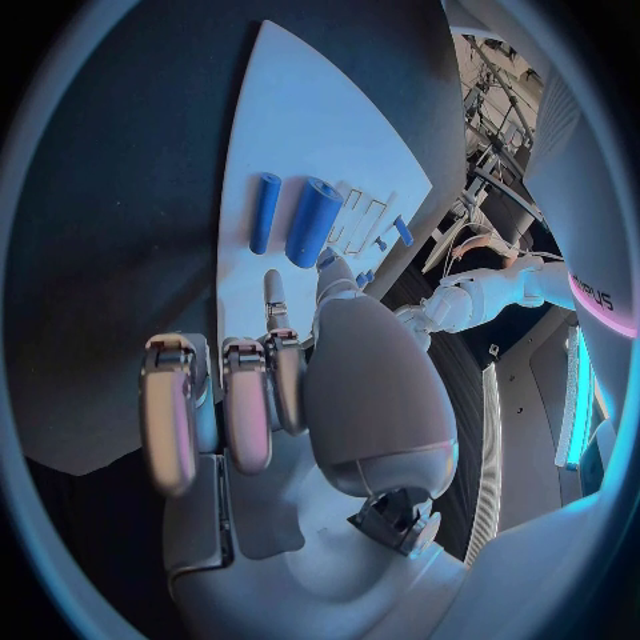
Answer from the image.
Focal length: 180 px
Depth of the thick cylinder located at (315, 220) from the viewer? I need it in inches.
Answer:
Depth: 5.0 in.
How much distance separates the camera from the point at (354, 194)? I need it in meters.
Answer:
0.157 m from the camera.
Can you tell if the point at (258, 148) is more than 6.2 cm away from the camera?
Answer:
yes
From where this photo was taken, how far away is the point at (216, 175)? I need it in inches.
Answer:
3.4 in, roughly.
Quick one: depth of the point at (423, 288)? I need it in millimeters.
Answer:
Close to 2047 mm.
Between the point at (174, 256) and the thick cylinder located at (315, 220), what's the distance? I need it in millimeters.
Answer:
Approximately 106 mm.
